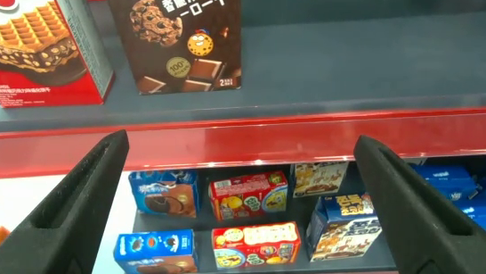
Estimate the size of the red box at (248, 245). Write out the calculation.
Physical size ≈ 13.6 cm
Endpoints: (214, 249), (300, 241)
Size in the image = √((300 - 214)² + (249 - 241)²) = 86 px
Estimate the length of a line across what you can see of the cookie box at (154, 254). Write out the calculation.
Physical size ≈ 12.4 cm
Endpoints: (115, 257), (194, 251)
Size in the image = √((194 - 115)² + (257 - 251)²) = 79 px
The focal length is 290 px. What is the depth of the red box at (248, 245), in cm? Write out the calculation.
Depth = focal length · physical size / size in the image = 290 · 13.6 / 86 = 45.9 cm
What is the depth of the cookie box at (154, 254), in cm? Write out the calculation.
Depth = focal length · physical size / size in the image = 290 · 12.4 / 79 = 45.5 cm
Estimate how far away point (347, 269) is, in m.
0.495
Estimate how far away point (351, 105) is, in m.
0.223
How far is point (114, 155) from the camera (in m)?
0.111
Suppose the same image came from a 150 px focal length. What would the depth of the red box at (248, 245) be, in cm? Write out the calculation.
Depth = focal length · physical size / size in the image = 150 · 13.6 / 86 = 23.7 cm
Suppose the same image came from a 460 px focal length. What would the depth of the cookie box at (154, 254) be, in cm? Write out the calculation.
Depth = focal length · physical size / size in the image = 460 · 12.4 / 79 = 72.2 cm
